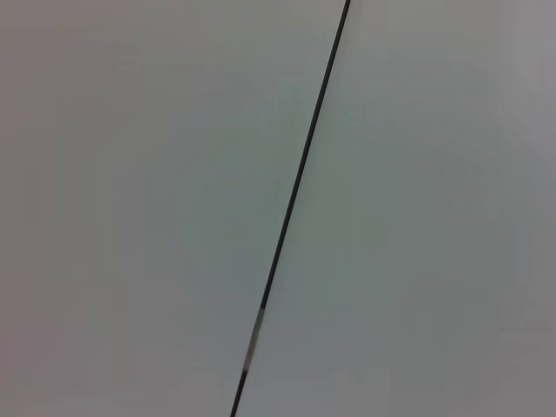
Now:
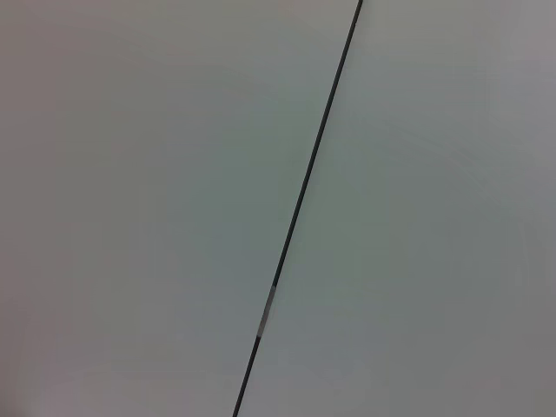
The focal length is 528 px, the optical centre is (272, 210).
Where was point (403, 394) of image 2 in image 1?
out of view
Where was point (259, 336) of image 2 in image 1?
[246, 370]
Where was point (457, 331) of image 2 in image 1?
[479, 354]
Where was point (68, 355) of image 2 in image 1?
[15, 399]
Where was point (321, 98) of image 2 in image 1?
[312, 84]
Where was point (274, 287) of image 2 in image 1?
[262, 309]
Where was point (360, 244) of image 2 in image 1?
[363, 255]
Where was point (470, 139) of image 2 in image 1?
[486, 129]
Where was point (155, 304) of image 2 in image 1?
[119, 334]
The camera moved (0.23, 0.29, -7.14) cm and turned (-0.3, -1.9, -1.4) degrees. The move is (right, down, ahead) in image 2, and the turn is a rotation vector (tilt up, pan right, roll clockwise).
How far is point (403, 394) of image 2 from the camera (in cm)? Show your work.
Same point in image 1: out of view, so can't triangulate
Depth by eye ≈ 44.6 cm
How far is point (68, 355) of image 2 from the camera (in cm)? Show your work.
Same point in image 1: (15, 399)
Lens distortion: small
With the camera's turn undone = (15, 399) rotated by (0.3, 1.9, 1.4) degrees = (32, 387)
Disparity in x = 32 - 68 = -36 px
Pixels from centre = 32 - 272 = -240 px
Depth = (focal length × move right - pixels from centre × move ahead) / disparity = (528 × 0.23 - (-240) × (-7.14)) / (-36) = (121.44 - 1713.6) / (-36) = -1592.16 / (-36) = 44.2 cm
